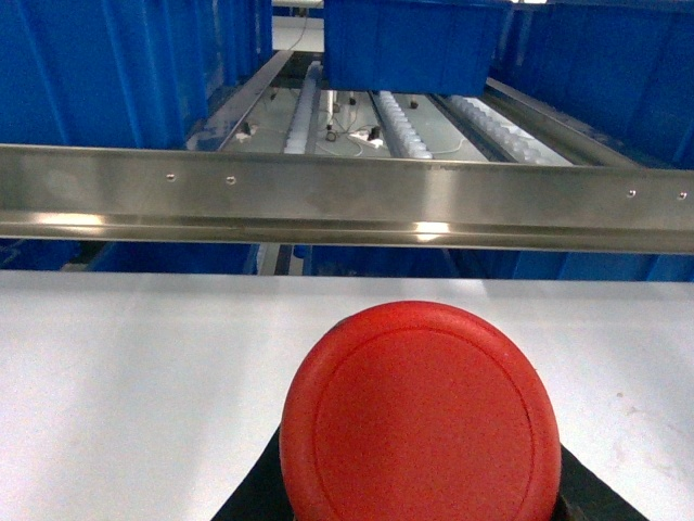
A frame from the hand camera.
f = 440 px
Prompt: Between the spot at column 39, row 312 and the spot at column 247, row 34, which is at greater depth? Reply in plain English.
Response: The spot at column 247, row 34, it's more distant.

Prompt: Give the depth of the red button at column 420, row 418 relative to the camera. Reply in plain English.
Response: About 0.065 m from the camera.

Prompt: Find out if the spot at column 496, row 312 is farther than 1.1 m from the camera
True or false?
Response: False.

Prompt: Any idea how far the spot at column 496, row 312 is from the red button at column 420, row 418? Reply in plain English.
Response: roughly 0.492 m

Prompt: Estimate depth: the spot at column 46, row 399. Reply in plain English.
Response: Looks like 0.405 m.

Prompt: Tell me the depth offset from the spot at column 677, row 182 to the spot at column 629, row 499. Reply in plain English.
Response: Estimated -0.081 m.

